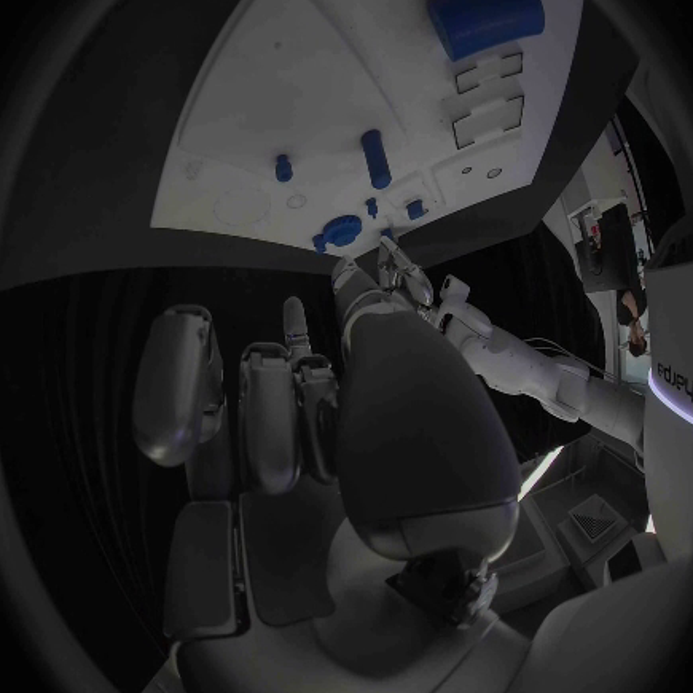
Between point (244,230) and the slim blue peg near (378,156), the nearer to the camera turns out to be the slim blue peg near (378,156).
Relative to the camera, point (467,217) sits at a depth of 36.8 cm.
The difference in camera distance, point (520,309) minus point (371,123), is 86.9 cm.
